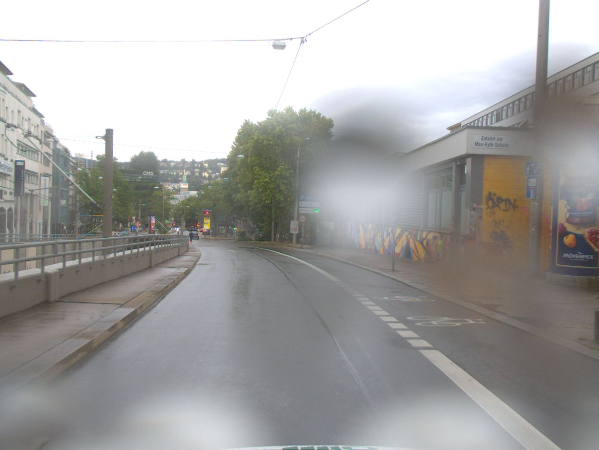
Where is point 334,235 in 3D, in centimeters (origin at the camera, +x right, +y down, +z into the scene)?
(439, 121, 7536)

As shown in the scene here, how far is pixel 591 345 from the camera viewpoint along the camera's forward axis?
7.77 m

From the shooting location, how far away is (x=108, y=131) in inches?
621

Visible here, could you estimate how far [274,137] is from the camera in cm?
5796

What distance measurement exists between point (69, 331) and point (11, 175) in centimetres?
6538

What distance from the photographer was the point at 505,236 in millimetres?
20378

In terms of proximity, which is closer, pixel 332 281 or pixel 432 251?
pixel 332 281

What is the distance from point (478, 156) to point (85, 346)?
53.4 ft

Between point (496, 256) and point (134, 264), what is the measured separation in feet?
38.6

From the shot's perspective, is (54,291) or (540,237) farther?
(540,237)

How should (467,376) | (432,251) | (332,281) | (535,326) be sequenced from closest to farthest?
(467,376) < (535,326) < (332,281) < (432,251)

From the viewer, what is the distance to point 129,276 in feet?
54.2

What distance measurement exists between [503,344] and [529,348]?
1.19 ft

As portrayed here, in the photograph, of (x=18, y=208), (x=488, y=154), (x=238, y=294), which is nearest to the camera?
(x=238, y=294)

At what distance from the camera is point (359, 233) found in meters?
49.9

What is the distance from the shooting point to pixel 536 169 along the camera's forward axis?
58.4 feet

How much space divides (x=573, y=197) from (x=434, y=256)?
914cm

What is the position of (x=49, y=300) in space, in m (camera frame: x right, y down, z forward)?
(-4.15, 1.20, 10.03)

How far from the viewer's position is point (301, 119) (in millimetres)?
59977

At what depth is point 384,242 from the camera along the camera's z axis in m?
36.9

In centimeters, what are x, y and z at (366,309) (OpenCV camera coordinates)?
(125, 149, 1130)

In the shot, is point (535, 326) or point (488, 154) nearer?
point (535, 326)

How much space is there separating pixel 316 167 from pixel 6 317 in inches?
1936
